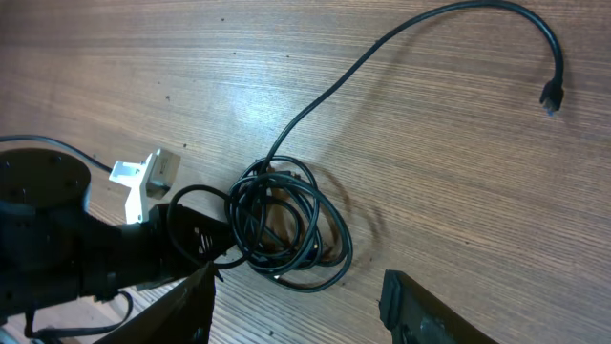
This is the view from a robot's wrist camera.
left or right of the jaws: the small plug seen at (552, 95)
Format: JSON

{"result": "right"}

How much further along its pointing direction must the tool tip go to reach the level of the small plug seen at (552, 95) (cm)? Format: JSON

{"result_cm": 18.7}

